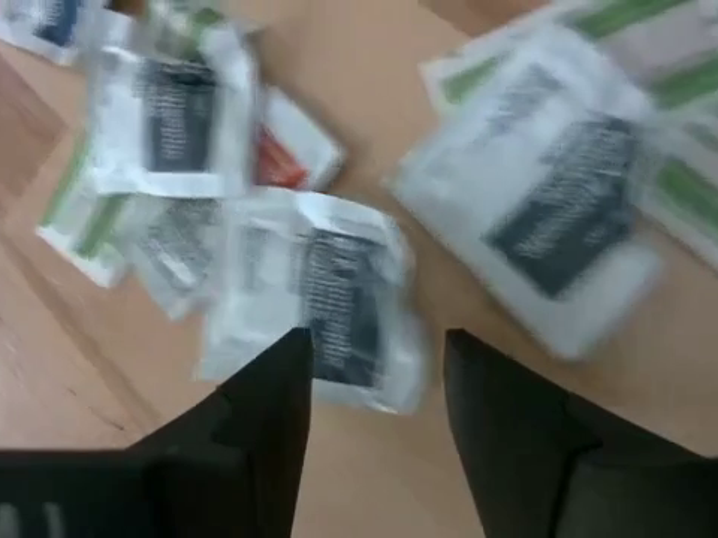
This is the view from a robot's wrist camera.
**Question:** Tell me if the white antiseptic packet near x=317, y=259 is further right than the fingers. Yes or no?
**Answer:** no

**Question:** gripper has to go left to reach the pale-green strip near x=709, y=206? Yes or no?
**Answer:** no

